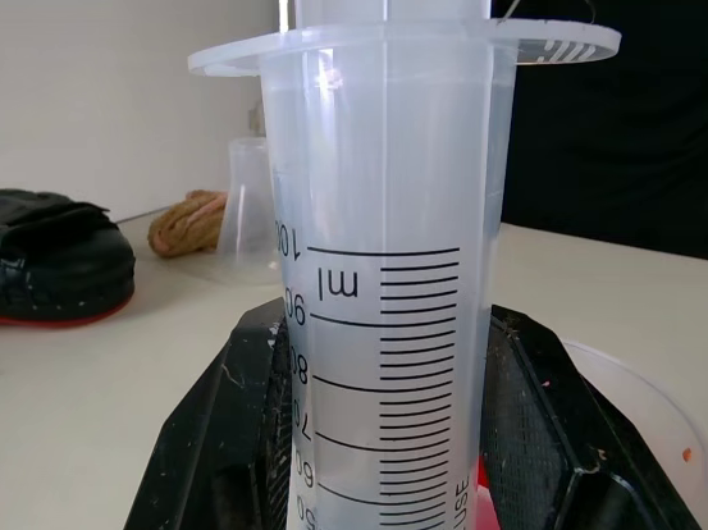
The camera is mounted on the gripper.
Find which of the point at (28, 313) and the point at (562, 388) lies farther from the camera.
the point at (28, 313)

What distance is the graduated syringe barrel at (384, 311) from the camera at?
72 mm

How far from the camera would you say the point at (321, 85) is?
67 mm

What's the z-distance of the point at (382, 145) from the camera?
67 mm

